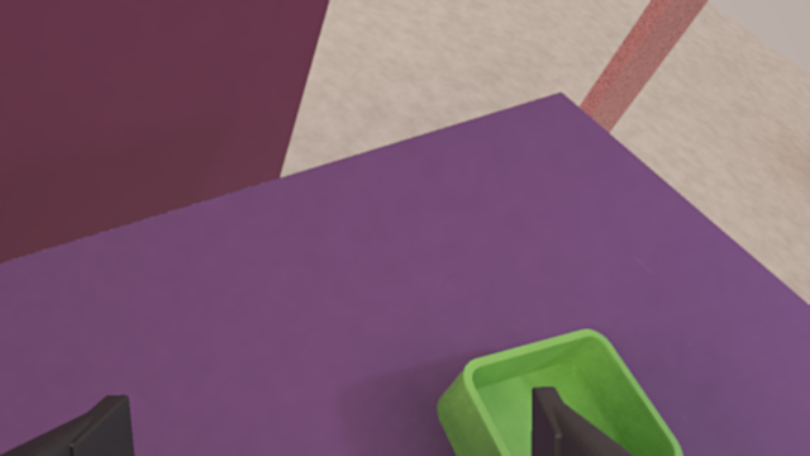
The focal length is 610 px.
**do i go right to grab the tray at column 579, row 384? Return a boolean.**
true

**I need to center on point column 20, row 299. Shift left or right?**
left

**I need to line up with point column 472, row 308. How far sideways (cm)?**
5.7 centimeters to the right

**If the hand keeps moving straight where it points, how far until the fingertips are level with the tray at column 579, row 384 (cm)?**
18.7 centimeters

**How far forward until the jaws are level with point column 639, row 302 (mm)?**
263 millimeters

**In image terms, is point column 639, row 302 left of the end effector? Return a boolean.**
false

